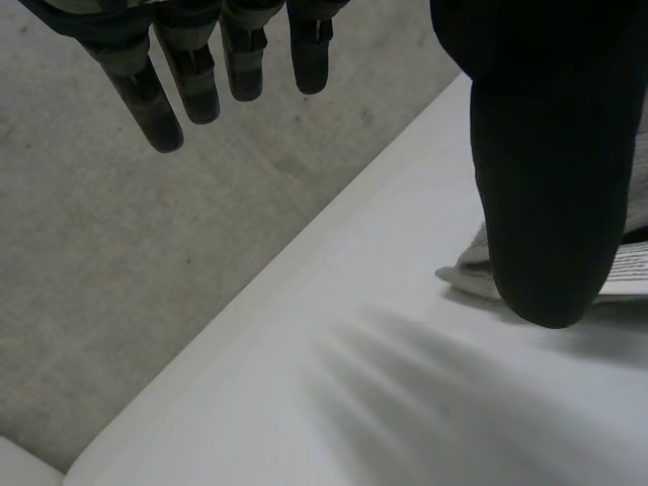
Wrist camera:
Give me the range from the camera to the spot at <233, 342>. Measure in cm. 57.2 centimetres.
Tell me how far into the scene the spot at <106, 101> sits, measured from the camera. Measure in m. 0.597 metres.
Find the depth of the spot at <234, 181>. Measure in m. 0.679 metres.
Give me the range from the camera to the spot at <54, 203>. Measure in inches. 22.9 inches.
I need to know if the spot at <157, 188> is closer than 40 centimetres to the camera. No.
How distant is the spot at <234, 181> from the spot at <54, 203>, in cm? 26.8 centimetres.
